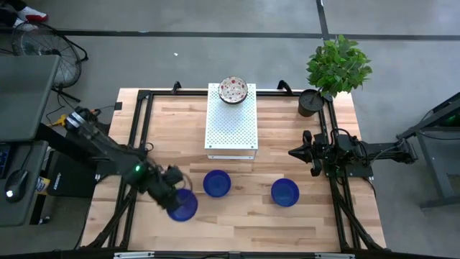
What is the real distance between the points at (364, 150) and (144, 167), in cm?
77.0
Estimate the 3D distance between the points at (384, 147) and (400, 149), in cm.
5.7
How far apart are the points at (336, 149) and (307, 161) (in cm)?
11.1
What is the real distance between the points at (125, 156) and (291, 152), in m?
0.578
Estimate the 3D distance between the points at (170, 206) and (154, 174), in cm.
14.1
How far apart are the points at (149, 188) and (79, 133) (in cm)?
24.7
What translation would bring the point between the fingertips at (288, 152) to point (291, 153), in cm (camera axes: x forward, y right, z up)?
-0.6, 1.0, -0.2
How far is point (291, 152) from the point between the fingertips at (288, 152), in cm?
1.2
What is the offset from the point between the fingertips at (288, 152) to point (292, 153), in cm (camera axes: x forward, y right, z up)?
-0.8, 1.4, -0.2
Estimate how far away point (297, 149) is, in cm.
87.9
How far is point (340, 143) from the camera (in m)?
0.785
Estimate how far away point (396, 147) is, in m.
0.858
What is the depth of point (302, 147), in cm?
87.9
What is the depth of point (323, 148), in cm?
80.7
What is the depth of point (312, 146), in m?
0.887
